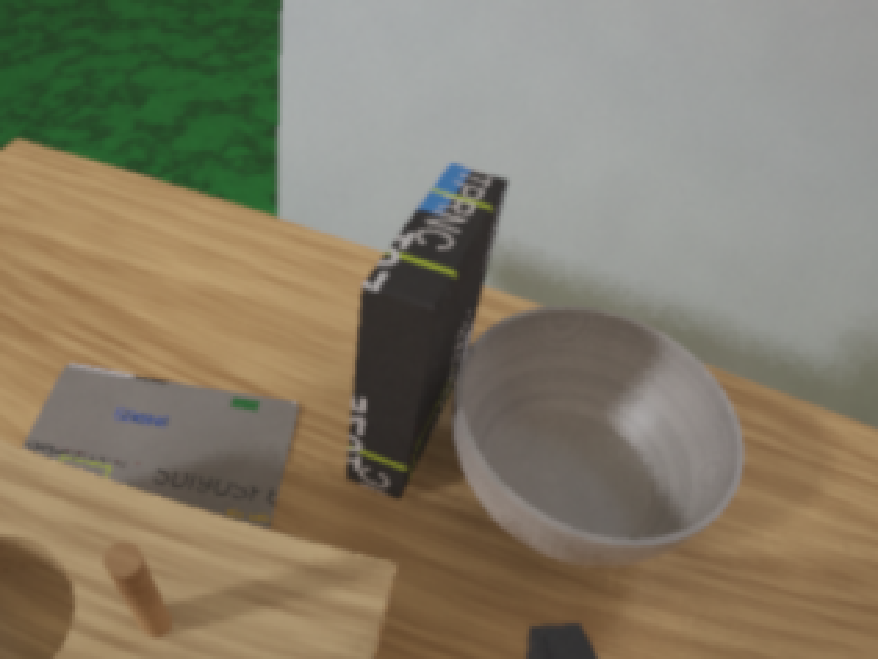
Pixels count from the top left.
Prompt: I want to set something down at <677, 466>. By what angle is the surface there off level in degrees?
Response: 56

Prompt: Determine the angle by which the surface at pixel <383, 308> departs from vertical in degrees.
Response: 1

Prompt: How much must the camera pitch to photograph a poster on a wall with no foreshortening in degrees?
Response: 43

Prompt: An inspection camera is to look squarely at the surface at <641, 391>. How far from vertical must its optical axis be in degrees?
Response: 63

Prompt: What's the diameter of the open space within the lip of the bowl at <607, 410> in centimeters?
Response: 8.2

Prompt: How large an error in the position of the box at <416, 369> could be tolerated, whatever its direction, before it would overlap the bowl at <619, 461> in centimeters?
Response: 0.4

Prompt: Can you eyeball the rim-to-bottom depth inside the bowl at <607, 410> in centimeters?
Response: 3.3

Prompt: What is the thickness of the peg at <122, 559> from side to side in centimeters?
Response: 0.7

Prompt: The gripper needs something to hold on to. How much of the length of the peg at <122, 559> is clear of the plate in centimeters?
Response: 3.0

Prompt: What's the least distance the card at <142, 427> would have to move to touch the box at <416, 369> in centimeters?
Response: 1.9

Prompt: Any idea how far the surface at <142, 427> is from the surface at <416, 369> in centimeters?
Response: 10.1

